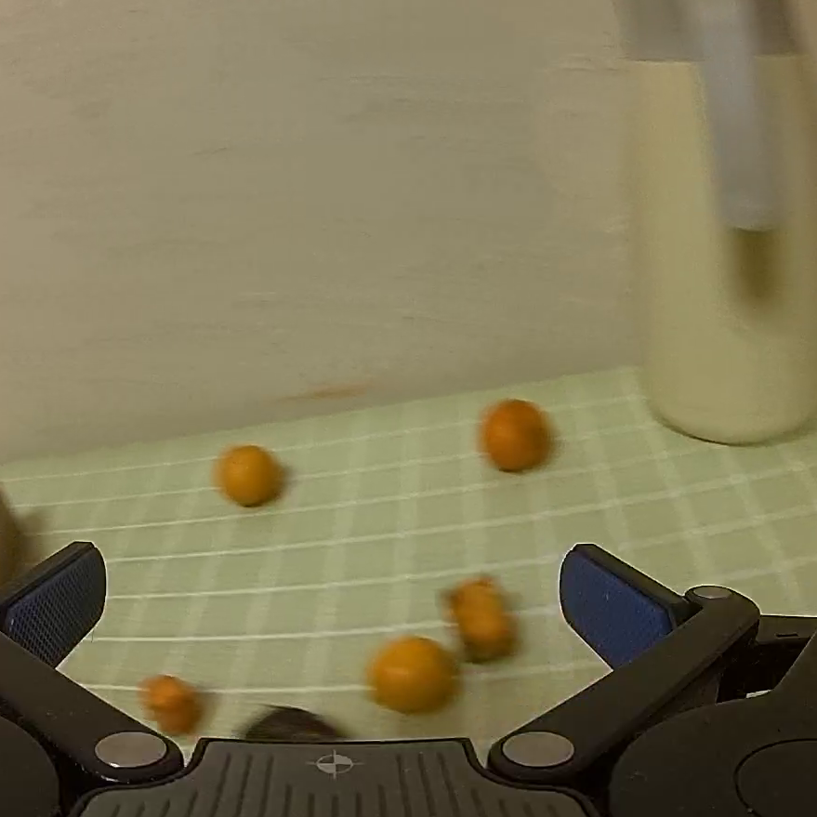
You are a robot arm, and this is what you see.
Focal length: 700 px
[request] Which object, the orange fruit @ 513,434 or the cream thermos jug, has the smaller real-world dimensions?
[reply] The orange fruit.
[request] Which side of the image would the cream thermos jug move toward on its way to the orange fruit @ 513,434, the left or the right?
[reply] Left.
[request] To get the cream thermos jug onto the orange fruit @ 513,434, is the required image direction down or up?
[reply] Down.
